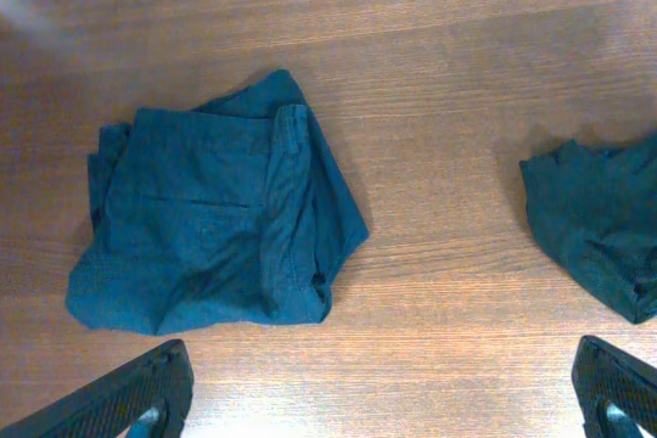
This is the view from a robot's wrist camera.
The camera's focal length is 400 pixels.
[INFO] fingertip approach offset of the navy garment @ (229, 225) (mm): 295
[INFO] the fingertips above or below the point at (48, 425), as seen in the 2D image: above
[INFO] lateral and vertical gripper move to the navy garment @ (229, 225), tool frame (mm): left: 163; down: 114
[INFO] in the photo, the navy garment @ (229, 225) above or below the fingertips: above
